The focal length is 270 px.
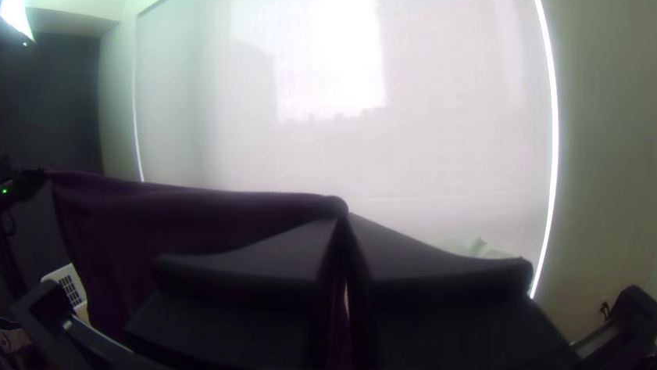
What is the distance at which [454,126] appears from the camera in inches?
30.14

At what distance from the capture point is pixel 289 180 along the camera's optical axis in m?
0.957

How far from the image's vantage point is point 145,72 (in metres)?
1.047

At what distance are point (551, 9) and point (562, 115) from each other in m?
0.391

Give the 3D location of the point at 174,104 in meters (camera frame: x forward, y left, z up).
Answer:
(1.029, 0.701, 0.337)

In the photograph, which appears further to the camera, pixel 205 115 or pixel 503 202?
pixel 205 115

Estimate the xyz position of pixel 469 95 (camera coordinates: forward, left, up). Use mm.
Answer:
(726, -445, 273)

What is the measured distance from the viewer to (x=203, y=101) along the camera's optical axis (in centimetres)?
98.0

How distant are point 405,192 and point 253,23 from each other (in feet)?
2.699

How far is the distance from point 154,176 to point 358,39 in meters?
1.160

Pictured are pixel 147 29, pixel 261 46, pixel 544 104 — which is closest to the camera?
pixel 544 104

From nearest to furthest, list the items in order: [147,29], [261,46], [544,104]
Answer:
[544,104] → [261,46] → [147,29]

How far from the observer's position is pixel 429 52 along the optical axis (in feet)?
2.371

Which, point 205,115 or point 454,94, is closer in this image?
point 454,94

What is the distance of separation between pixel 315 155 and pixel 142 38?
3.801 feet

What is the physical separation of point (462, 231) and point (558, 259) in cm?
47.9

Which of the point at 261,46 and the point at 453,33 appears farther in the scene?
the point at 261,46

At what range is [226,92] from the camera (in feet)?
3.084

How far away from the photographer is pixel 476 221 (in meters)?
0.817

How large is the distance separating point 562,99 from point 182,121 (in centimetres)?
150.5

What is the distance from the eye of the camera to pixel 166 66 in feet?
3.277

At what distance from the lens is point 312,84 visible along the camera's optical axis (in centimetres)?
84.8

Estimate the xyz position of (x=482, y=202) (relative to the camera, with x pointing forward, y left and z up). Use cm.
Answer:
(79.7, -51.3, -7.2)
